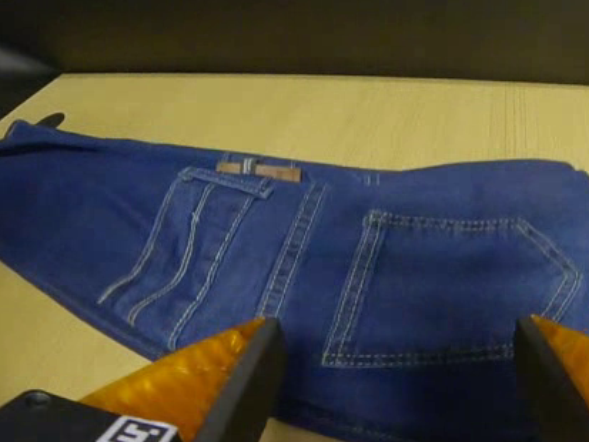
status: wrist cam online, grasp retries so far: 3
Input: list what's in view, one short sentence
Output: Blue denim jeans on a light wood surface, orange and black gripper fingers, and part of a black-and-white coded marker.
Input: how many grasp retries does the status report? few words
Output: 3 retries
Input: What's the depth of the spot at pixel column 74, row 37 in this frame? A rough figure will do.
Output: Around 20 in.
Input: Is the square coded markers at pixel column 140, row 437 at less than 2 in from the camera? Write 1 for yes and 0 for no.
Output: 0
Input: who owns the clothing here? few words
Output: Can't tell from the photo
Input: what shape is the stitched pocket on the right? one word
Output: Pentagon
